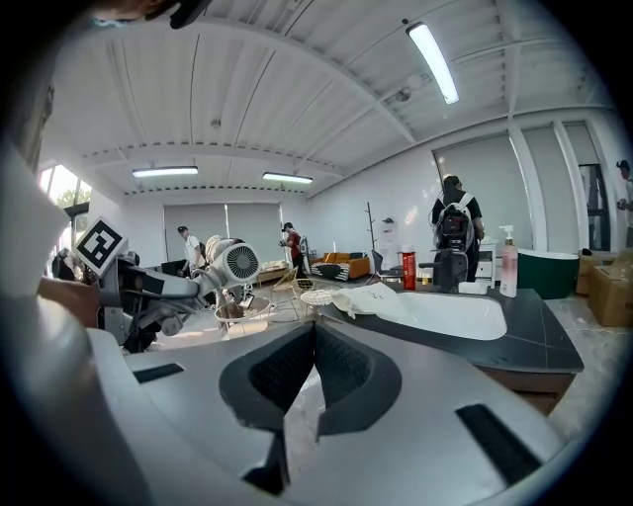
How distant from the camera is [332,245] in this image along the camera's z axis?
4563 mm

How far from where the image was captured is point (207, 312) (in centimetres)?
231.9

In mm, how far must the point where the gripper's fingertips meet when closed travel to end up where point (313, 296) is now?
1512

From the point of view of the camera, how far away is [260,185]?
13.273 feet

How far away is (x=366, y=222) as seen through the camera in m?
3.563

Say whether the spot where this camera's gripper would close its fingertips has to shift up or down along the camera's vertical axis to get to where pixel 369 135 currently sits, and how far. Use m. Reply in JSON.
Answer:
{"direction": "up", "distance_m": 2.202}

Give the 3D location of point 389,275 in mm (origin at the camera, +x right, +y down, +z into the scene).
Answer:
(1109, 381, 2118)

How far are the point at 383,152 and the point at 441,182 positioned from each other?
4.531ft

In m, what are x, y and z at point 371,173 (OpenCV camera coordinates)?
(1.337, -1.859, 3.263)

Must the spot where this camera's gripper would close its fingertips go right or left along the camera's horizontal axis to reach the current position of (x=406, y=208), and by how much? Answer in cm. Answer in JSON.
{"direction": "right", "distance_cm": 186.4}

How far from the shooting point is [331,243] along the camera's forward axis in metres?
4.597

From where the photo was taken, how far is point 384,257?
3.022 metres

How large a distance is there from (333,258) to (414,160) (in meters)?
3.168

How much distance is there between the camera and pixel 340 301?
55.8 cm

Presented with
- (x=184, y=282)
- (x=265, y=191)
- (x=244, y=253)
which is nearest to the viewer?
(x=184, y=282)

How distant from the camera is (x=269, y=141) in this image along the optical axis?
223.4 centimetres

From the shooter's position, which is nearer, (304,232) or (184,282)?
(184,282)

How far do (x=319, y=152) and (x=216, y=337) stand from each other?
3.683 m

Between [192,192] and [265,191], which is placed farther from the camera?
[265,191]

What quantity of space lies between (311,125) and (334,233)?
117.03 inches

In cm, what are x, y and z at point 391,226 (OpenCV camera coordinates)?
(159.9, -49.8, 296.7)

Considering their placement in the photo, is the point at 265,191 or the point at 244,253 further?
the point at 265,191

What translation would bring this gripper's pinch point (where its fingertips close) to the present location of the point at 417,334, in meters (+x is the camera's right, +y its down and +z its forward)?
(0.296, 0.187, 0.236)

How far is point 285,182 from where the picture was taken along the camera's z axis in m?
4.110

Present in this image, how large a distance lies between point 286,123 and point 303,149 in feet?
2.662

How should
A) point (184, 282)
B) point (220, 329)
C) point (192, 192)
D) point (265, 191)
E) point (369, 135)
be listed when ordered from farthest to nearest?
point (265, 191) > point (192, 192) > point (369, 135) > point (220, 329) > point (184, 282)

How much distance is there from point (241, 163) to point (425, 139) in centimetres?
372.4
